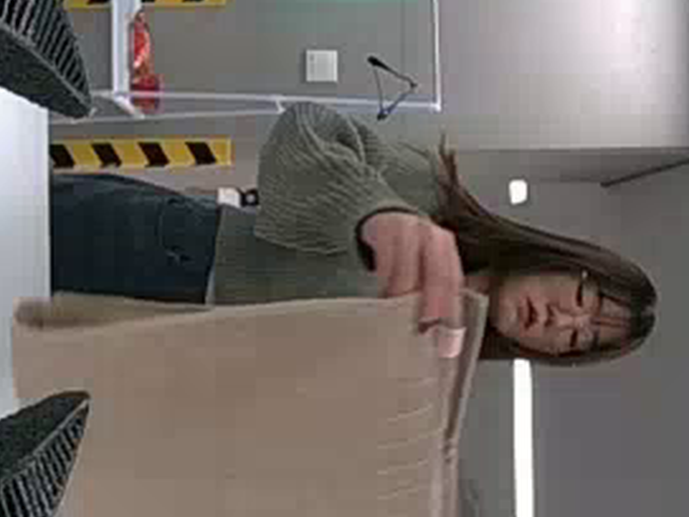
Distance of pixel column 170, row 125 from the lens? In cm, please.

206.6 centimeters.

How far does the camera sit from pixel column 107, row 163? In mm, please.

2110 millimeters.

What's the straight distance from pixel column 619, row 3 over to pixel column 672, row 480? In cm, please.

204.8 centimeters.

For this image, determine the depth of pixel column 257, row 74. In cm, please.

211.6 centimeters.

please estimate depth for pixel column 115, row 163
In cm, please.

210.7 centimeters.

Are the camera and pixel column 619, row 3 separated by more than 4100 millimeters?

No.

